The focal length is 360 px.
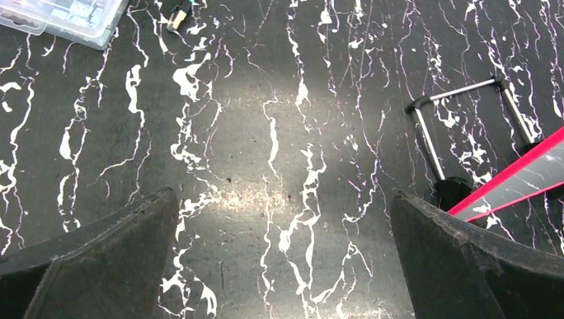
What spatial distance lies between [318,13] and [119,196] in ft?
1.004

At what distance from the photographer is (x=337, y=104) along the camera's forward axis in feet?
1.332

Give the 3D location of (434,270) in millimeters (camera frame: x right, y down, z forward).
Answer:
(45, 33, 104)

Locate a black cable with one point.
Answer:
(179,11)

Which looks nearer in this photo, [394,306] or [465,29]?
[394,306]

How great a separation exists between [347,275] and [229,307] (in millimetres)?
120

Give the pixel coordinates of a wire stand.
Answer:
(462,90)

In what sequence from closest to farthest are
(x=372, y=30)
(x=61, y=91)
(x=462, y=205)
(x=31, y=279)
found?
1. (x=31, y=279)
2. (x=462, y=205)
3. (x=61, y=91)
4. (x=372, y=30)

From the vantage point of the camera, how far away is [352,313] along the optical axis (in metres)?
0.354

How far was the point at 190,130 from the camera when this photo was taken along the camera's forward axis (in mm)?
362

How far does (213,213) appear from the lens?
34.7 cm

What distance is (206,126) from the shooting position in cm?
36.7

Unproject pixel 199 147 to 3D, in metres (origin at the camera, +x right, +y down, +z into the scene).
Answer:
(-0.082, -0.012, 0.359)

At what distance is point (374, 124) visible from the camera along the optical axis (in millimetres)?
410

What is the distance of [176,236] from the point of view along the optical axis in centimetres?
33.5

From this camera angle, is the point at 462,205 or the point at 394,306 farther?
the point at 394,306

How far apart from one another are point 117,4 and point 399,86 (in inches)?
12.66

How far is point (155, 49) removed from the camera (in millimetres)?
374

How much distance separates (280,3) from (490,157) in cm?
32.0
